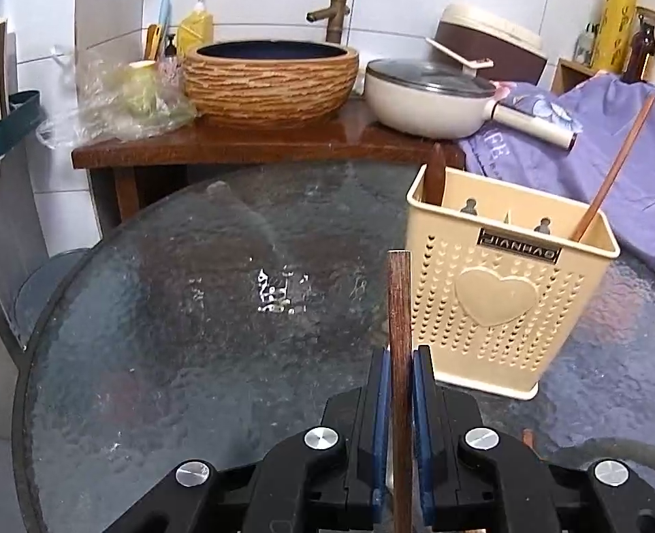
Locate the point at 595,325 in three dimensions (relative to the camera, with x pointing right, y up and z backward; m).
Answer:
(0.290, -0.069, -0.387)

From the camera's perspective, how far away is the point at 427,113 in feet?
2.455

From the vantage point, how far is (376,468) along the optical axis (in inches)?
2.96

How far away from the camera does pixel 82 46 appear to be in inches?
25.81

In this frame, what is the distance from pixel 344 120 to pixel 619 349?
0.716 m

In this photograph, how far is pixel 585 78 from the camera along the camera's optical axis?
0.999 metres

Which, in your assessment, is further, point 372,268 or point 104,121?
point 104,121

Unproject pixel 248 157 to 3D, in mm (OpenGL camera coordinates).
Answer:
(-149, 196, -744)

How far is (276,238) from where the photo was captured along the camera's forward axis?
19.57 inches

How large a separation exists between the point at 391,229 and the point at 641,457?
39.1 cm

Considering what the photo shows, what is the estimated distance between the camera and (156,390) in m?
0.312

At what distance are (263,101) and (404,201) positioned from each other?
0.340m

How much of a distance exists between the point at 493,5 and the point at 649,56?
48.4 cm

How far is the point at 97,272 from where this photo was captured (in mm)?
424

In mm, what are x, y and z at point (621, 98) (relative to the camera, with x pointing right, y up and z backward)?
(748, 442, -824)

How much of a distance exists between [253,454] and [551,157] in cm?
77.2

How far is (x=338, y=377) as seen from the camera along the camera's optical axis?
1.101ft

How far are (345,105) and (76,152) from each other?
63.3 centimetres

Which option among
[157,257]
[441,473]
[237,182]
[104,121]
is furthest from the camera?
[104,121]

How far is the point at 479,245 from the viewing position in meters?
0.248

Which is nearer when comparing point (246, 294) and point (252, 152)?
point (246, 294)

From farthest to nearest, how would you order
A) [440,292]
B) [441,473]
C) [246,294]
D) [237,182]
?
[237,182]
[246,294]
[440,292]
[441,473]

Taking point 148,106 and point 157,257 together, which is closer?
point 157,257
